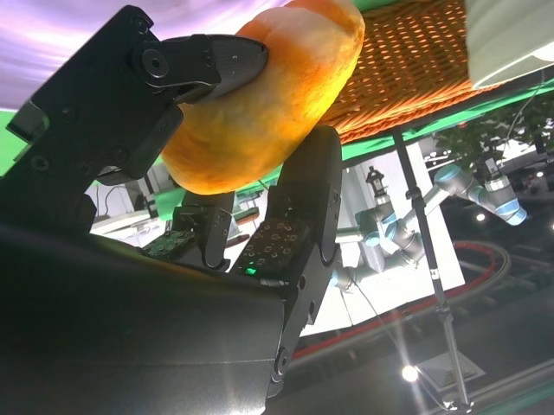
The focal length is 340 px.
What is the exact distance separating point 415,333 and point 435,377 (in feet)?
2.371

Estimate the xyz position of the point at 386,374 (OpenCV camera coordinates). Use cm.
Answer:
(95.3, 152.6, 302.4)

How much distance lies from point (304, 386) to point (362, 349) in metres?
0.695

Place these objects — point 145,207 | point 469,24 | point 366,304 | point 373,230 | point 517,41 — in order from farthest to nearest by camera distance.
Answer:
point 366,304
point 373,230
point 145,207
point 469,24
point 517,41

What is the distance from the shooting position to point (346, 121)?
0.236m

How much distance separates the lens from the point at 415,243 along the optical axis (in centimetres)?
163.5

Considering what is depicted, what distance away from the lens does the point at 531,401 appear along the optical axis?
205.5 cm

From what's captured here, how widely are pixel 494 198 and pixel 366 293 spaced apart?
0.910 m

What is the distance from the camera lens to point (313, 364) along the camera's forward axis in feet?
11.562

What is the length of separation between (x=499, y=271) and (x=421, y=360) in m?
1.529

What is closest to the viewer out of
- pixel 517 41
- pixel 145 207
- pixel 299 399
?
pixel 517 41

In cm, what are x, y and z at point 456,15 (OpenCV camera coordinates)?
(14.3, -15.6, 27.0)

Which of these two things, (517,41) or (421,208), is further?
(421,208)

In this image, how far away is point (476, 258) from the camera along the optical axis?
4.094 metres

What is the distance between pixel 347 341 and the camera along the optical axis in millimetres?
3659

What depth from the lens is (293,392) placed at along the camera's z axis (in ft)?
10.667

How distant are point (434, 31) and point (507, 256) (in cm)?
445.7

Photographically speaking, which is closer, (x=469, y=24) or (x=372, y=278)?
(x=469, y=24)

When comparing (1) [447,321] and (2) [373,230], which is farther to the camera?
(2) [373,230]

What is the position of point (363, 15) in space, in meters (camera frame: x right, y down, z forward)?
(0.065, -0.150, 0.263)

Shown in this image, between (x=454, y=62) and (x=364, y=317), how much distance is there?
184.9 centimetres

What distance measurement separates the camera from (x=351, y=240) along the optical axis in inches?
56.87

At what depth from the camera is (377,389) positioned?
290.9cm
